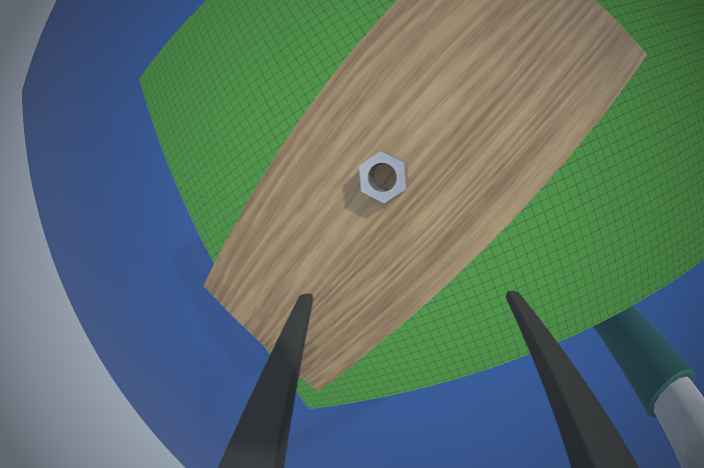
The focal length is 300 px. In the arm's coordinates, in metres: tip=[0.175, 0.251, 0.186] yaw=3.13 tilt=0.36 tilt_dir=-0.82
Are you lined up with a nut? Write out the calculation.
Nut: at (371, 183)
Spot straight below the gripper: (433, 216)
Offset right in the image ≈ -0.054 m
Offset up in the image ≈ 0.029 m
Image right, in the arm's axes = (cos(yaw), sin(yaw)) = (cos(3.13), sin(3.13)) = (-1.000, 0.012)
Image up, in the arm's axes = (-sin(yaw), cos(yaw)) = (-0.012, -1.000)
Move = offset right × image right + offset up × image up = -0.054 × (-1.000, 0.012) + 0.029 × (-0.012, -1.000) = (0.054, -0.030) m
New position = tip + move = (0.175, 0.251) + (0.054, -0.030) = (0.229, 0.221) m
Length of the move = √(0.054² + (-0.030)²) = 0.062 m
Lined up (within 0.02 m)? 0.062 ≥ 0.02, so no
